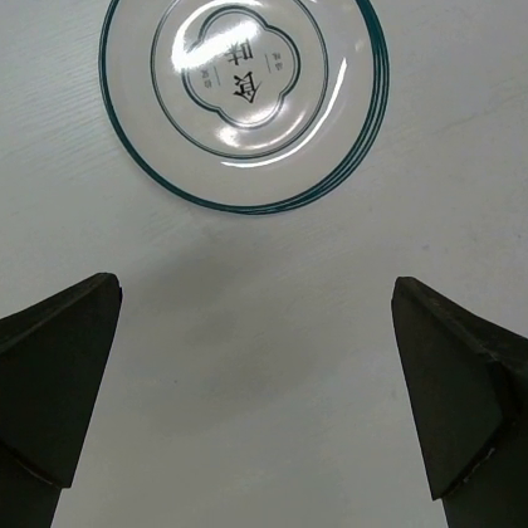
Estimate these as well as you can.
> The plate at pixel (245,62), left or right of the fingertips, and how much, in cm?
Left by 1.3cm.
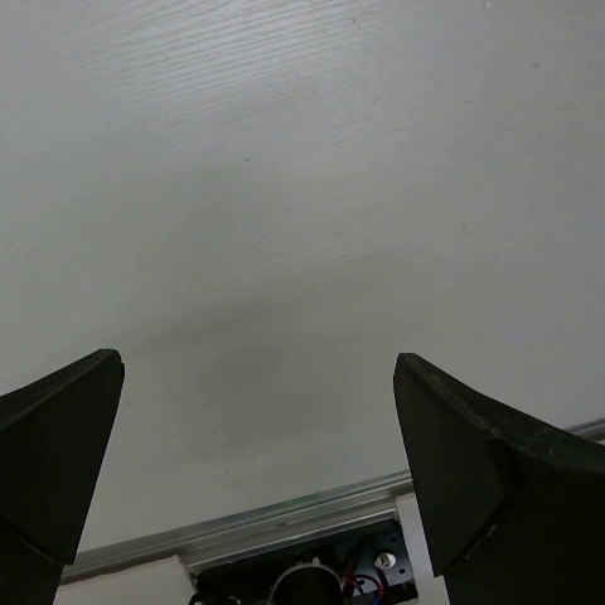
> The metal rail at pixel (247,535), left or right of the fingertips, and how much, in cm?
Left by 1.8cm.
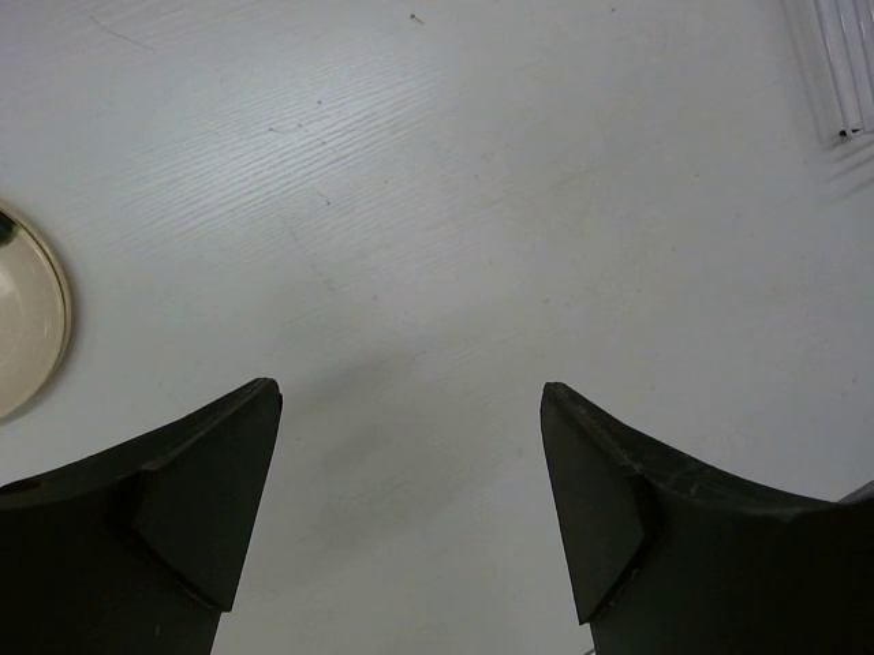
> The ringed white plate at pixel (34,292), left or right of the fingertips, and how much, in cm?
Left by 24.6cm.
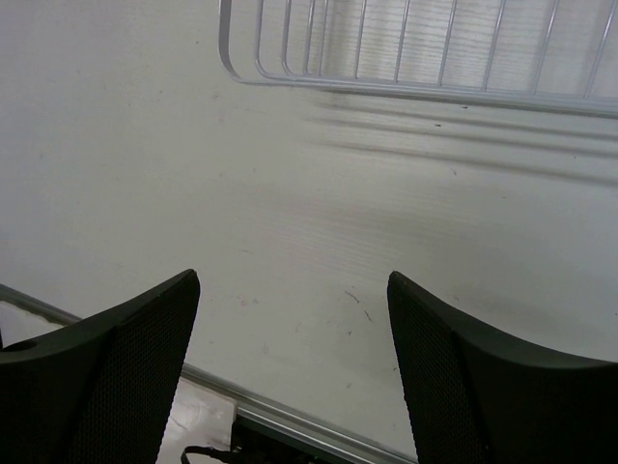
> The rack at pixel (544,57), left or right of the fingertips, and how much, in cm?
Right by 16.4cm.
